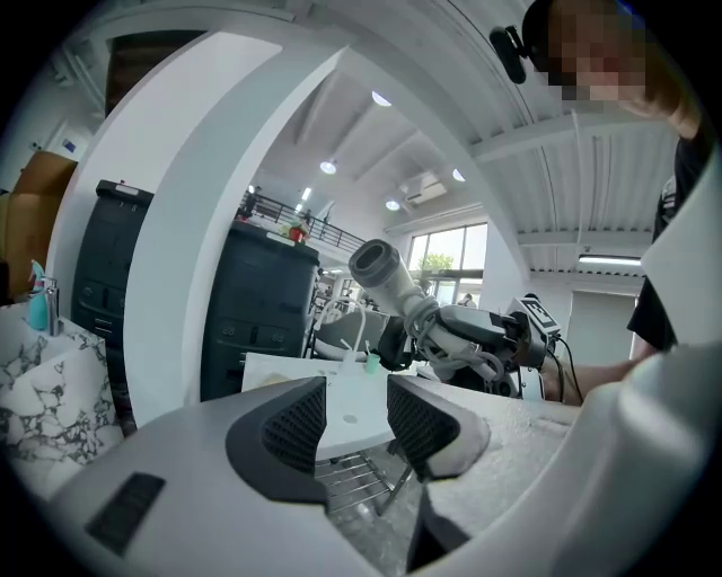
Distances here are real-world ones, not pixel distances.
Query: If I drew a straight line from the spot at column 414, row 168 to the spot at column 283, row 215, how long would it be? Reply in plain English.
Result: 483 cm or so.
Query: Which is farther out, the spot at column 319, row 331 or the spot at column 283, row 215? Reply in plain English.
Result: The spot at column 283, row 215, by depth.
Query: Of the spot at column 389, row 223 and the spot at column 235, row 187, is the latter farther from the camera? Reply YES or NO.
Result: NO
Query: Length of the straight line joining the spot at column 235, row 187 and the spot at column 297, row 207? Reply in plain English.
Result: Straight line: 631 cm.
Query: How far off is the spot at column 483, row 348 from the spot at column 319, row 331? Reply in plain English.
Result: Just about 105 cm.
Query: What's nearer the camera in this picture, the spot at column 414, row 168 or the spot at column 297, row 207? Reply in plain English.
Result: The closer one is the spot at column 414, row 168.
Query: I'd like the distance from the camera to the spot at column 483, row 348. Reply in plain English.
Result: Roughly 16 cm from the viewpoint.
